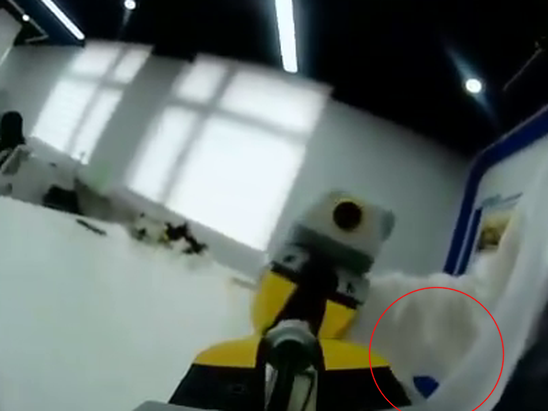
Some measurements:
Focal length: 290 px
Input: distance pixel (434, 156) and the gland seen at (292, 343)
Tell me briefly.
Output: Looks like 2.95 m.
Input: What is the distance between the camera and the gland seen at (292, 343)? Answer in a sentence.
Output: I'd say 0.11 m.
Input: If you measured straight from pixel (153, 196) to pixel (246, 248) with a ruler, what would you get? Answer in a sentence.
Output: I'd say 1.05 m.
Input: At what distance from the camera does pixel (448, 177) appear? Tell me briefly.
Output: Approximately 2.48 m.
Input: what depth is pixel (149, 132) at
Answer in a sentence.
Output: It's about 2.75 m away.
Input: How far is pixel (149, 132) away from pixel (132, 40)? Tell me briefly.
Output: Roughly 1.54 m in a straight line.
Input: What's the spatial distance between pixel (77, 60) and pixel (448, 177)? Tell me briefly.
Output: Just about 4.94 m.
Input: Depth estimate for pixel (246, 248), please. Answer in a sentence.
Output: I'd estimate 2.52 m.
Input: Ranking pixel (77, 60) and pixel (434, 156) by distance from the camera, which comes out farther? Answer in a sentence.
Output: Pixel (77, 60) is deeper.
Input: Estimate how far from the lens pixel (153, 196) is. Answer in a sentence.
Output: I'd estimate 2.64 m.
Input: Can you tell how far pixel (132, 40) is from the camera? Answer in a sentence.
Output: It's roughly 3.00 m from the lens.
